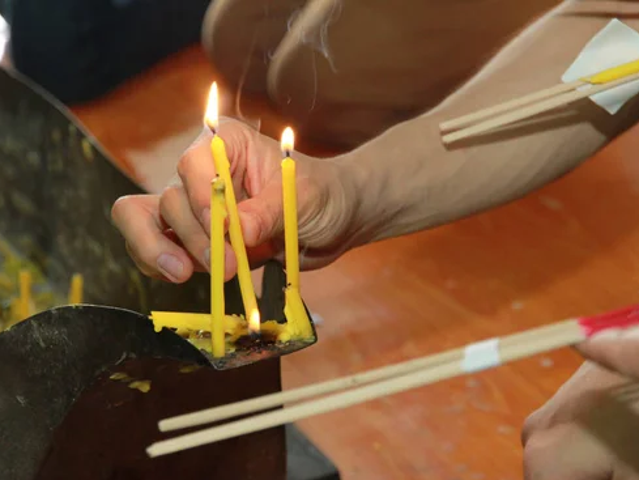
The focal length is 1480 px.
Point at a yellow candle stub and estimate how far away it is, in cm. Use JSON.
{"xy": [290, 247], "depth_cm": 83.4}
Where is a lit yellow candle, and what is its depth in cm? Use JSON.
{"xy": [230, 207], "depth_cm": 79.7}
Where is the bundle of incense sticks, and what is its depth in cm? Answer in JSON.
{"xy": [393, 379], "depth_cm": 67.4}
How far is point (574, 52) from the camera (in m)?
0.997
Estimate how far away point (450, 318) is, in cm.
113.6
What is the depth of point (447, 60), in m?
1.184
